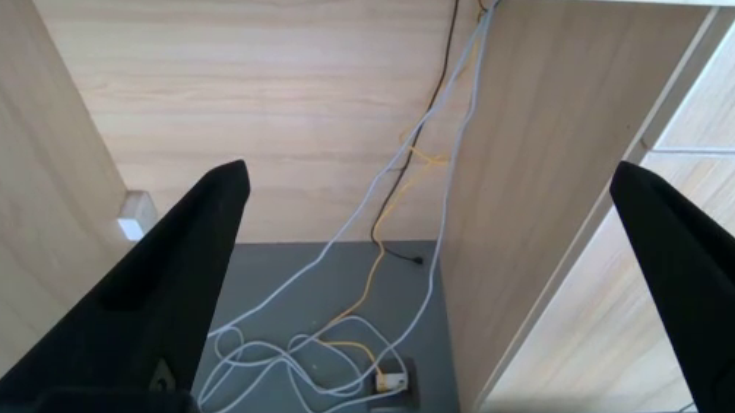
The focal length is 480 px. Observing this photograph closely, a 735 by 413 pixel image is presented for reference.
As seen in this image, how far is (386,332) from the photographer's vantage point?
111.8 centimetres

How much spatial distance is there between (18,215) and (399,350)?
743 mm

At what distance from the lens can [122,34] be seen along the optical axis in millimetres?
836

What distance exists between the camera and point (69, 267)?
2.898ft

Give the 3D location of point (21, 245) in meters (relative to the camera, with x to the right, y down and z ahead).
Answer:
(-0.510, 0.058, 0.766)

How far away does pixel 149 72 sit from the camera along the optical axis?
890mm

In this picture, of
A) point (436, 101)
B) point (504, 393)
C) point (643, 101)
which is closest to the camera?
point (643, 101)

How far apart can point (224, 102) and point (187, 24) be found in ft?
0.526

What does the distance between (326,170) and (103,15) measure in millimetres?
483

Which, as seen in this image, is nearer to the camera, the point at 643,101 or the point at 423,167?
the point at 643,101

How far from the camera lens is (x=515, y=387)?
2.575 feet

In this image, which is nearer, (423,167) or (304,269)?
(423,167)

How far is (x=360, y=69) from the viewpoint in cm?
88.1

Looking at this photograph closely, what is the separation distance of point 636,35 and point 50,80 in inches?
33.97

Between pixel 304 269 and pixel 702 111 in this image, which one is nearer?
pixel 702 111

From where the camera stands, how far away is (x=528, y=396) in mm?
817

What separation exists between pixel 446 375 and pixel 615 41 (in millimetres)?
820

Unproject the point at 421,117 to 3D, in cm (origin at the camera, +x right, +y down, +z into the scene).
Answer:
(11.0, -17.4, 96.0)

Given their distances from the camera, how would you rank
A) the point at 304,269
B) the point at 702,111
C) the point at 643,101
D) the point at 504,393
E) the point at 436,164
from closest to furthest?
the point at 702,111, the point at 643,101, the point at 504,393, the point at 436,164, the point at 304,269

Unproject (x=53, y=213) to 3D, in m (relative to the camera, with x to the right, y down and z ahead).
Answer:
(-0.508, 0.012, 0.837)

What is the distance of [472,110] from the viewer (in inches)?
35.37

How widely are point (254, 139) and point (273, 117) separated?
0.071 meters

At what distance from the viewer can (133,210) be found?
1.065m
